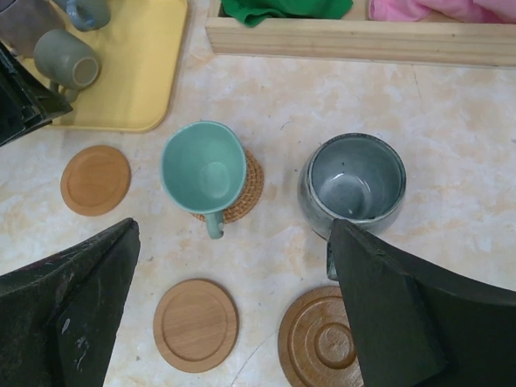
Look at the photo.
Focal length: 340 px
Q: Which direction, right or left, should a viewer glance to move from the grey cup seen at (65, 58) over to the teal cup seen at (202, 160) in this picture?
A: Right
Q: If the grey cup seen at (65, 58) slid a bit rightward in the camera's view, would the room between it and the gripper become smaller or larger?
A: Smaller
